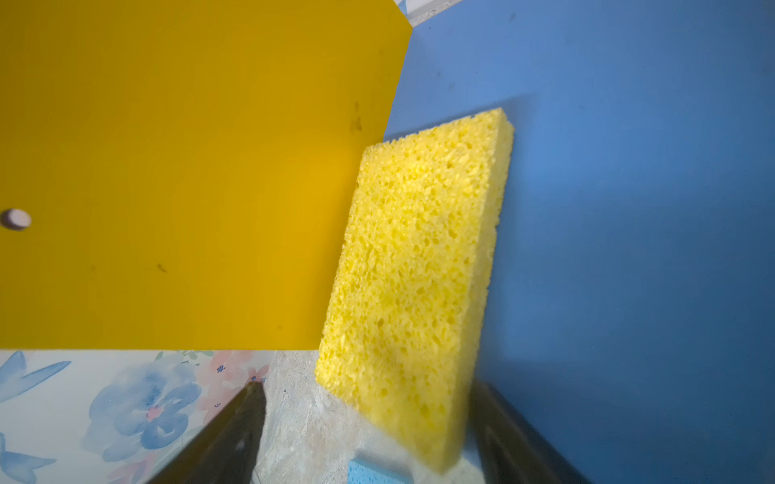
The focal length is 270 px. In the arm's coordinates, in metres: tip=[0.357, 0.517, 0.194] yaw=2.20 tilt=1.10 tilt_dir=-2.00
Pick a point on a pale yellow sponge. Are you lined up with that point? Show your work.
Pale yellow sponge: at (399, 345)
Where the gripper would land if it went straight down: (390, 394)
Gap right in the image: about 0.005 m
Gap up in the image: about 0.016 m
Image right, in the arm's axes = (cos(yaw), sin(yaw)) = (cos(2.20), sin(2.20)) = (-0.589, 0.808)
Image up, in the arm's axes = (-sin(yaw), cos(yaw)) = (-0.808, -0.589)
Move = gap right * image right + gap up * image up = 0.005 * (-0.589, 0.808) + 0.016 * (-0.808, -0.589) = (-0.016, -0.005) m
Target = tip + move = (0.357, 0.517) + (-0.016, -0.005) = (0.341, 0.512) m
Length of the move = sqrt((-0.016)^2 + (-0.005)^2) = 0.017 m
Lined up (within 0.02 m)? 0.017 < 0.02, so yes
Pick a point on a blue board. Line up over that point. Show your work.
Blue board: at (628, 350)
Where the gripper would land if it went straight down: (390, 394)
Gap right in the image: about 0.072 m
Gap up in the image: about 0.012 m
Image right, in the arm's axes = (cos(yaw), sin(yaw)) = (cos(2.20), sin(2.20)) = (-0.589, 0.808)
Image up, in the arm's axes = (-sin(yaw), cos(yaw)) = (-0.808, -0.589)
Move = gap right * image right + gap up * image up = 0.072 * (-0.589, 0.808) + 0.012 * (-0.808, -0.589) = (-0.052, 0.051) m
Target = tip + move = (0.357, 0.517) + (-0.052, 0.051) = (0.305, 0.568) m
Length of the move = sqrt((-0.052)^2 + 0.051^2) = 0.073 m
Lined up to begin with (within 0.02 m)? 0.073 >= 0.02, so no
